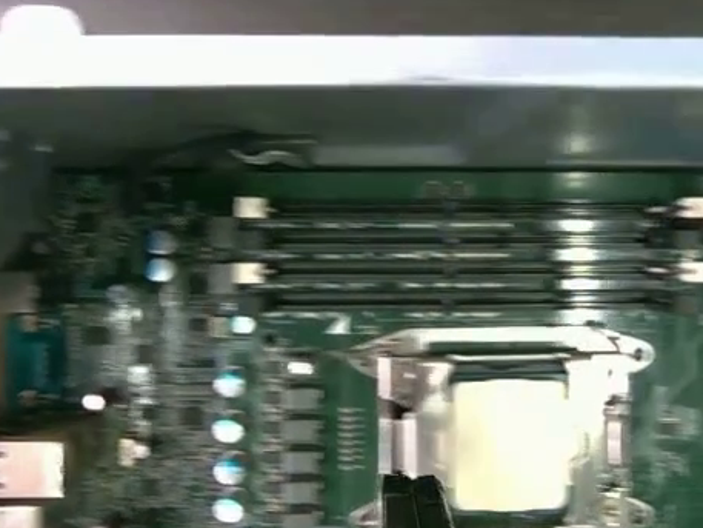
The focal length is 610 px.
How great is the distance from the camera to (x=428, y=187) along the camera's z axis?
0.20 meters

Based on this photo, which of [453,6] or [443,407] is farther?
[443,407]

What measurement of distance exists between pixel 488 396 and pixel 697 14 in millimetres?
157

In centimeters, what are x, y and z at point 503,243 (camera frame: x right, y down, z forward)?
(5.2, -0.7, 20.5)

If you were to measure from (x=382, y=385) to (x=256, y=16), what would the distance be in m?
0.16

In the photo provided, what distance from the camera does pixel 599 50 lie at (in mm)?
60

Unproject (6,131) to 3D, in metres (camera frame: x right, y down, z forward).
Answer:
(-0.080, -0.031, 0.142)

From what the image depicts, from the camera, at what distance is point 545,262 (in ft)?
0.67

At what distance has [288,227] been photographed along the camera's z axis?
0.668ft

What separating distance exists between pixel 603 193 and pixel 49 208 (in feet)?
0.62

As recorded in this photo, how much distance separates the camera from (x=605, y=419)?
202mm

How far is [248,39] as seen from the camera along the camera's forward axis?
2.42 inches

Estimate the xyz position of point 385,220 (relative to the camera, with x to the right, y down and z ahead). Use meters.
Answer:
(0.012, -0.015, 0.205)

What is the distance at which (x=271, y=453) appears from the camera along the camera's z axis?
0.21 metres

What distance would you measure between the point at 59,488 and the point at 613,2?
0.621 ft

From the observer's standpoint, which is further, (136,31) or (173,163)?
(173,163)

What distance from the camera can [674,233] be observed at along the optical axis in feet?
0.62

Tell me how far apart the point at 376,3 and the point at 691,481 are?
0.21 m

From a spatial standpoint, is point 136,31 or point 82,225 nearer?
point 136,31

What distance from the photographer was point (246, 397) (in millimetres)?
208

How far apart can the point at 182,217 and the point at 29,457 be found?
8.4 centimetres
